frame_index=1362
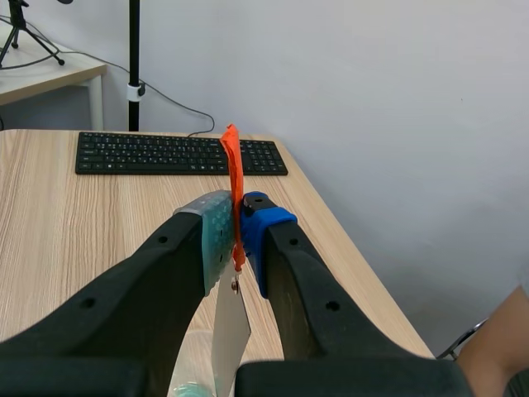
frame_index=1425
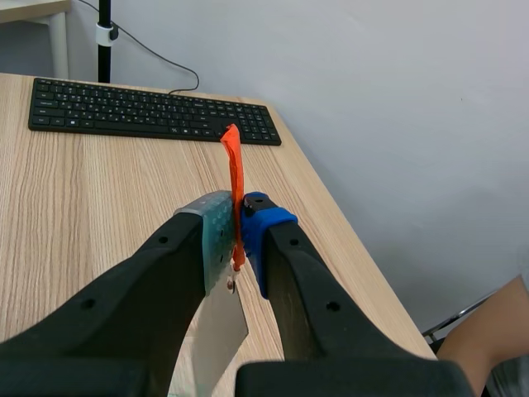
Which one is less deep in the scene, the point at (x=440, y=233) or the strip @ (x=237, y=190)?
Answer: the strip @ (x=237, y=190)
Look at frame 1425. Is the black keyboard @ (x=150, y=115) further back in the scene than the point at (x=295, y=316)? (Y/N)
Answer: Y
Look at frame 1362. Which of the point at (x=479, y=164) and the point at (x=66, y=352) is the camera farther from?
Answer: the point at (x=479, y=164)
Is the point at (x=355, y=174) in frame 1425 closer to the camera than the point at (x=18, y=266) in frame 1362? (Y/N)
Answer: N
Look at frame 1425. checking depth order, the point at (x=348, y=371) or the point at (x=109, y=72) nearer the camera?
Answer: the point at (x=348, y=371)
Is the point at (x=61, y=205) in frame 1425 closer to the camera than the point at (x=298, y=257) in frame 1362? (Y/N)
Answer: N
